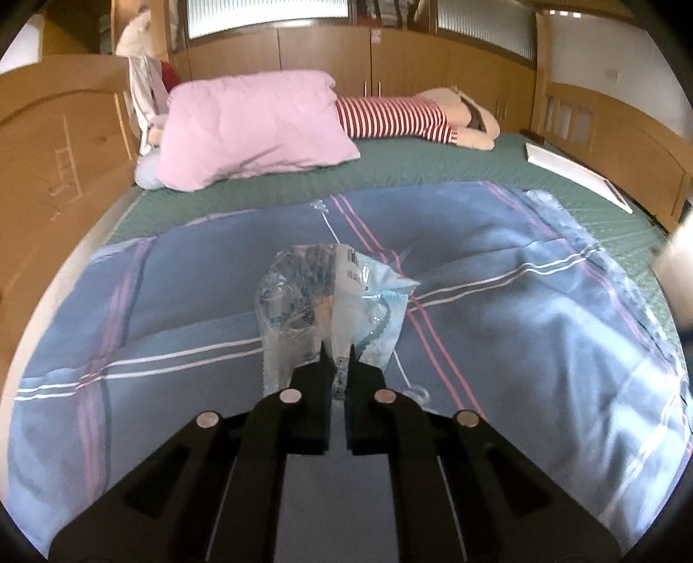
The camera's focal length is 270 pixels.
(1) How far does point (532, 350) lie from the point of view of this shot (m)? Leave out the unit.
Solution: 0.200
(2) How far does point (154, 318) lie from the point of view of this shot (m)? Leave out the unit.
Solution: 0.248
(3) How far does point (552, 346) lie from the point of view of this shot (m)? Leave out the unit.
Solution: 0.198
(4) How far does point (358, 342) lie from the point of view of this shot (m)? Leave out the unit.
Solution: 0.110
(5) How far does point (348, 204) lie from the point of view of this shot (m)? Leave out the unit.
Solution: 0.412
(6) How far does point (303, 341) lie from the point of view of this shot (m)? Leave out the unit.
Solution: 0.113
